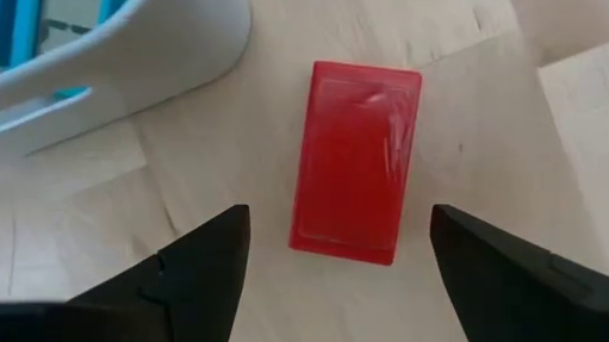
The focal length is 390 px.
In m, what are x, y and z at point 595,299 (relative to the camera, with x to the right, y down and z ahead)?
(0.044, 0.019, 0.058)

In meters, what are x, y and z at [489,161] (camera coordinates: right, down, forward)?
(0.063, -0.003, 0.130)

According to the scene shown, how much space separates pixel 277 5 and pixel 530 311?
11.5 centimetres

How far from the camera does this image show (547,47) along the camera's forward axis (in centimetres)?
12.5

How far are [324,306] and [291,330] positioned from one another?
0.01 metres

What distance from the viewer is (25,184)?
0.15 m

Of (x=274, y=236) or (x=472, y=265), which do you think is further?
(x=274, y=236)

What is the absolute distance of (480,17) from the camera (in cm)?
12.6

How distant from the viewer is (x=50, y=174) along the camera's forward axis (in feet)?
0.48

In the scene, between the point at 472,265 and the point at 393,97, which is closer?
the point at 472,265

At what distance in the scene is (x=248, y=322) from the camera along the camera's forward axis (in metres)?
0.14

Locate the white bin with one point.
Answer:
(74,63)

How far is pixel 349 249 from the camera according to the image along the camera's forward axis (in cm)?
11.7

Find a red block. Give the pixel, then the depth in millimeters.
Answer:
[355, 161], 114 millimeters

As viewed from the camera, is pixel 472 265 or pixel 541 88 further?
pixel 541 88

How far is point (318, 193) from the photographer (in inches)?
4.57

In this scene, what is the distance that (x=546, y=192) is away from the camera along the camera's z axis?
130 millimetres
